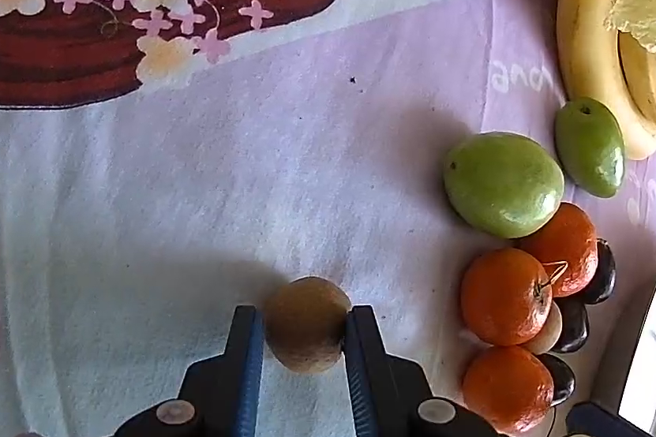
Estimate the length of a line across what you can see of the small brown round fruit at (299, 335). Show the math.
Actual span ~ 2.6 cm
Opposite edges: (292, 370), (313, 276)
Span in pixels = sqrt((313 - 292)**2 + (370 - 276)**2) = 96 px
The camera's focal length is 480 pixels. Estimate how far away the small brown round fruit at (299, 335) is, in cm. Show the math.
Depth = focal length * actual span / span in pixels = 480 * 2.6 / 96 = 13.0 cm
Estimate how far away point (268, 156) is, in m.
0.142
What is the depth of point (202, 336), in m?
0.126
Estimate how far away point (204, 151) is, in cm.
13.2
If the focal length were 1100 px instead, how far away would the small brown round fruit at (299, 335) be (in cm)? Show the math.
Depth = focal length * actual span / span in pixels = 1100 * 2.6 / 96 = 29.8 cm
